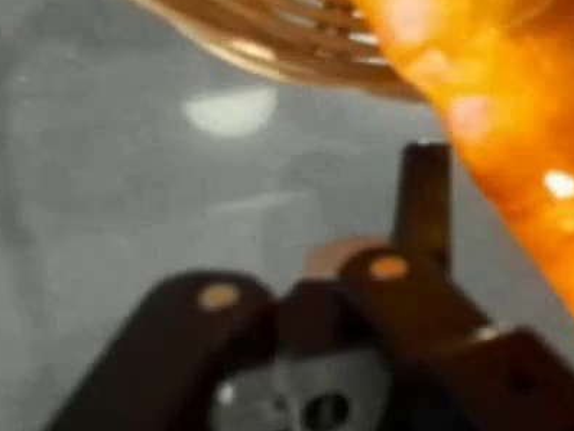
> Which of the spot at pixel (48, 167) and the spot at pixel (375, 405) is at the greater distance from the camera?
The spot at pixel (48, 167) is farther.
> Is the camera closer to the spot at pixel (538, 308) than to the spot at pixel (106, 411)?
no
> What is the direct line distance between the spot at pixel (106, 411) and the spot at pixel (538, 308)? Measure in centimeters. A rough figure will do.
Just about 19 centimeters.
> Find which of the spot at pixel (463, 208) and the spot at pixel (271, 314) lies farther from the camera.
The farther one is the spot at pixel (463, 208).
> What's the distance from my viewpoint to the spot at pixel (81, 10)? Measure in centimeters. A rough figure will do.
Around 23 centimeters.
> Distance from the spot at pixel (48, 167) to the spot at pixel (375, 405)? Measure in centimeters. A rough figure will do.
15 centimeters
